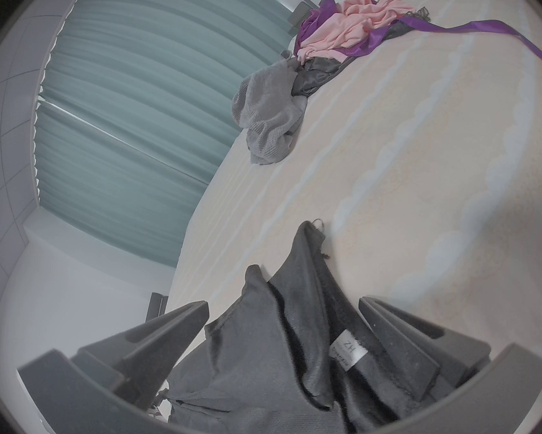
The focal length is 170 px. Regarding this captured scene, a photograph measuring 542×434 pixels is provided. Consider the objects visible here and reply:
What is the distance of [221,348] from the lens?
0.555ft

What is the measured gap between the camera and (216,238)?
417 mm

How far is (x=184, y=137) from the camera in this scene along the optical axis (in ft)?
4.48

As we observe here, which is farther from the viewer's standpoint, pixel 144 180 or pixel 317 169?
pixel 144 180

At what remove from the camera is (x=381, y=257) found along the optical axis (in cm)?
8.9

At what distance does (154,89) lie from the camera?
3.449ft

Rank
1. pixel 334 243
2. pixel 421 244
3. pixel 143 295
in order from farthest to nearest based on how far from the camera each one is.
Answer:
pixel 143 295
pixel 334 243
pixel 421 244

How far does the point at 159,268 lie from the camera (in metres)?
2.15

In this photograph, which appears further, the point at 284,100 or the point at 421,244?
the point at 284,100

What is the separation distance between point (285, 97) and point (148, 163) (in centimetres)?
177.1

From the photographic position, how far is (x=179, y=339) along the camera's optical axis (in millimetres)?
61

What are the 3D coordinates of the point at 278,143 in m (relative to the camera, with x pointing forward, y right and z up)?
(0.241, 0.010, 0.113)

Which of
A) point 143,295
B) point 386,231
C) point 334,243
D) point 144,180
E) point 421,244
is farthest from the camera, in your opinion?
point 143,295

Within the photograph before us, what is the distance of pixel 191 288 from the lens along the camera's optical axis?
1.548 ft

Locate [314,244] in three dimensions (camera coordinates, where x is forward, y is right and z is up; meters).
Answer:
(0.121, 0.032, -0.021)

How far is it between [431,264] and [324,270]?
0.216 ft

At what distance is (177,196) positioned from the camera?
1.74 meters

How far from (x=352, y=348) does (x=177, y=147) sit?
5.902ft

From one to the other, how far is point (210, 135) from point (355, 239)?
1618 millimetres

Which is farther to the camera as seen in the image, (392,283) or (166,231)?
(166,231)

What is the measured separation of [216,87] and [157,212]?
5.046ft

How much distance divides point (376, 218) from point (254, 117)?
0.24 meters

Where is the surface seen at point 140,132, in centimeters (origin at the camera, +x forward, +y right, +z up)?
(124.0, -124.8, 80.4)
